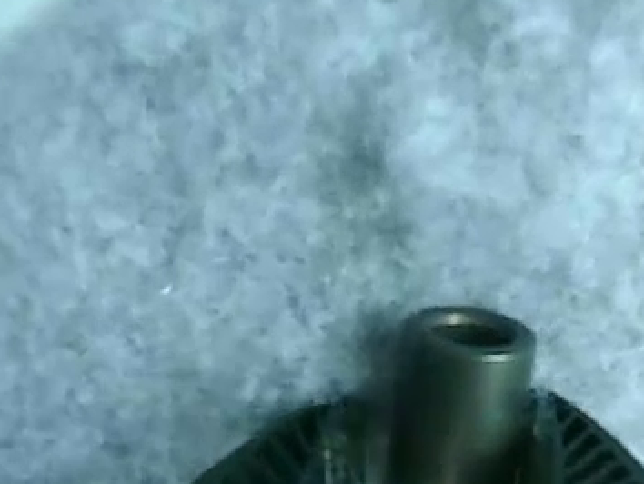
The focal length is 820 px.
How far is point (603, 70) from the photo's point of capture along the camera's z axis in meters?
0.103

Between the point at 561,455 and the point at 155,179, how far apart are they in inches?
2.48

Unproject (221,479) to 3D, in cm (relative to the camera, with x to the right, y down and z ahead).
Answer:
(-1.2, 2.9, 10.2)

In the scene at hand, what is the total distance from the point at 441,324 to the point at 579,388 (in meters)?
0.026

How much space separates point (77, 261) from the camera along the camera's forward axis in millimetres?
114

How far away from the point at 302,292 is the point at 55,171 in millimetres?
35

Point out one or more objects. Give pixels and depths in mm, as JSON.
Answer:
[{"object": "held sleeve", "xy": [455, 406], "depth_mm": 98}]

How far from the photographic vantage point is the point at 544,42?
0.103 m

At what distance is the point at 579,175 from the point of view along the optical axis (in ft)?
0.351

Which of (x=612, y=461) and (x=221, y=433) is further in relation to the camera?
(x=221, y=433)

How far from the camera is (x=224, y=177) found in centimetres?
11.0

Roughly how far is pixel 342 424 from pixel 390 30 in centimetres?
5.3

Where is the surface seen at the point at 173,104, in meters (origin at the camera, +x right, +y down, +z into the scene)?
(-0.019, -0.017, 0.108)

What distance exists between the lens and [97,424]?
0.397 ft

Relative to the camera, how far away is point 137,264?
0.114 meters

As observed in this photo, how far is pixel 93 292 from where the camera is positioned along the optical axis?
11.5cm
